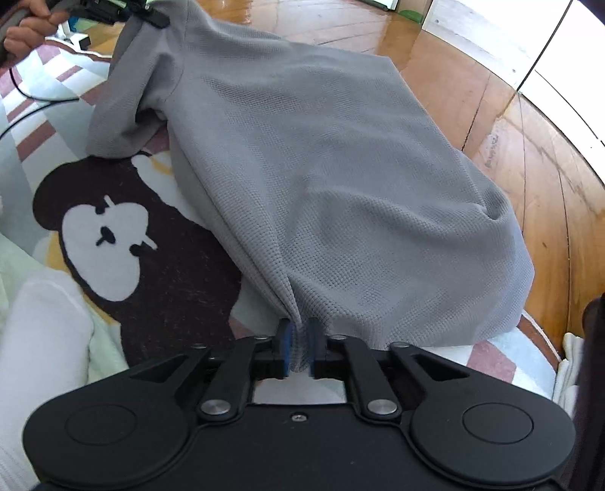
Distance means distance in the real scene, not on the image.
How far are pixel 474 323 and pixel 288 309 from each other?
144mm

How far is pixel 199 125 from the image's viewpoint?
179mm

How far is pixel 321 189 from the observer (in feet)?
0.63

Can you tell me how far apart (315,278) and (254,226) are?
0.05 metres

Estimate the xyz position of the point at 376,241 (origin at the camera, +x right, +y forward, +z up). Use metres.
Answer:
(0.053, 0.184, 0.013)

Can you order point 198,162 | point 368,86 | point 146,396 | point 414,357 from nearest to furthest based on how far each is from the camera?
point 146,396 → point 414,357 → point 198,162 → point 368,86

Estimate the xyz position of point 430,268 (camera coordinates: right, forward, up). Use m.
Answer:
(0.095, 0.183, -0.005)

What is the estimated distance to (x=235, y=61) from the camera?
0.734 ft

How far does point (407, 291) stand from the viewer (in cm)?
17.6

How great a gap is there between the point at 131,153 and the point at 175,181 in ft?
0.23

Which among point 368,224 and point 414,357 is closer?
point 414,357

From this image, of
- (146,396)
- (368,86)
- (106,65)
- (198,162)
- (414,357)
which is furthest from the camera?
(106,65)

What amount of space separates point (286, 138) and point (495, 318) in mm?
222

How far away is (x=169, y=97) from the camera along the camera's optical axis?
0.20 meters

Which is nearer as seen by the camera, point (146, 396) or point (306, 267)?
point (146, 396)

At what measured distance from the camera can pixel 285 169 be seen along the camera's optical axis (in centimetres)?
19.9

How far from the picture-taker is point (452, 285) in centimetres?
18.1

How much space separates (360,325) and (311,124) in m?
0.17

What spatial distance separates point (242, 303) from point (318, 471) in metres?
0.15

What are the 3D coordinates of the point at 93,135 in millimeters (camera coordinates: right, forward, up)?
(-196, 198, 122)

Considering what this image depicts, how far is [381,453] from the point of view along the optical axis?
41 mm

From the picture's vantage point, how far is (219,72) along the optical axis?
217 millimetres

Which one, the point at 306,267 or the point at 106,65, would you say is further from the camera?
the point at 106,65
